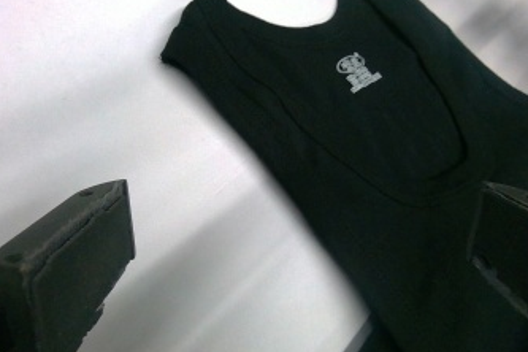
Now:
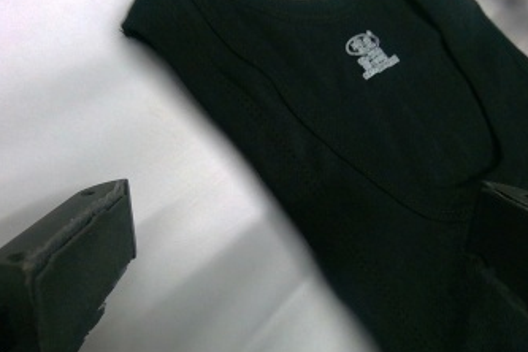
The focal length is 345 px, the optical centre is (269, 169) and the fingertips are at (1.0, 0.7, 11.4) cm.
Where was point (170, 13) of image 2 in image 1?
[198, 44]
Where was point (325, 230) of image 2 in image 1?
[321, 211]
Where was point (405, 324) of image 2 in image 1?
[383, 283]
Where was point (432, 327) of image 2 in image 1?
[405, 286]
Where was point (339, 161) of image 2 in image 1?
[332, 159]
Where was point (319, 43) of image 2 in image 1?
[315, 64]
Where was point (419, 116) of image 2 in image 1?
[398, 122]
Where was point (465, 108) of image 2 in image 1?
[437, 115]
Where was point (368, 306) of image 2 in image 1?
[354, 269]
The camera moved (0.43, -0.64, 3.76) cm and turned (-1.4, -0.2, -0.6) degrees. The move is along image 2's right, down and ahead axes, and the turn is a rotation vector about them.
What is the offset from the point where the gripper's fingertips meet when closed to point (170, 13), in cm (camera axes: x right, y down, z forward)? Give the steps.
Same point in image 1: (198, 44)
Lens distortion: small
Without the rotation = (198, 44) rotated by (1.4, 0.2, 0.6) degrees = (200, 34)
Disparity in x = 200 - 170 = 30 px
Pixels from centre = 200 - 269 = -69 px
Depth = (focal length * move right - pixels from centre * move ahead) / disparity = (345 * 0.43 - (-69) * 3.76) / 30 = (148.35 - (-259.44)) / 30 = 407.79 / 30 = 13.6 cm
Right of the camera = (x - centre x) * depth / focal length = (170 - 269) * 13.6 / 345 = -3.9 cm
Down from the camera = (y - centre y) * depth / focal length = (13 - 169) * 13.6 / 345 = -6.1 cm
Offset = (right, down, depth) - fingertips = (-3.9, -6.1, 13.6) - (1.0, 0.7, 11.4) = (-4.9, -6.8, 2.2) cm
Would the fingertips close on that exact spot? no
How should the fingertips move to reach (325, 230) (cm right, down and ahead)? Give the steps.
Same point in image 1: (321, 211)
Lens distortion: small
Without the rotation = (321, 211) rotated by (1.4, 0.2, 0.6) degrees = (322, 203)
Disparity in y = 203 - 230 = -27 px
Pixels from centre = 203 - 169 = 34 px
Depth = (focal length * move down - pixels from centre * move ahead) / disparity = (345 * (-0.64) - 34 * 3.76) / (-27) = (-220.8 - 127.84) / (-27) = -348.64 / (-27) = 12.9 cm
Right of the camera = (x - centre x) * depth / focal length = (325 - 269) * 12.9 / 345 = 2.1 cm
Down from the camera = (y - centre y) * depth / focal length = (230 - 169) * 12.9 / 345 = 2.3 cm
Offset = (right, down, depth) - fingertips = (2.1, 2.3, 12.9) - (1.0, 0.7, 11.4) = (1.1, 1.6, 1.5) cm
Would the fingertips close on that exact spot? no
